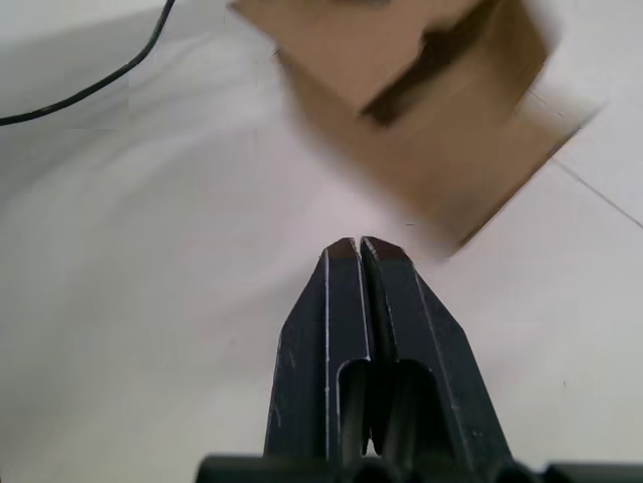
From where the picture was taken, point [392, 330] is about 0.064 meters away.
From the viewpoint of this photo, point [116, 207] is 0.264 meters away.
By my estimate, point [397, 449] is 0.064 meters from the camera.
From the camera's viewpoint, the closer of point [409, 236] and point [398, 272] is point [398, 272].
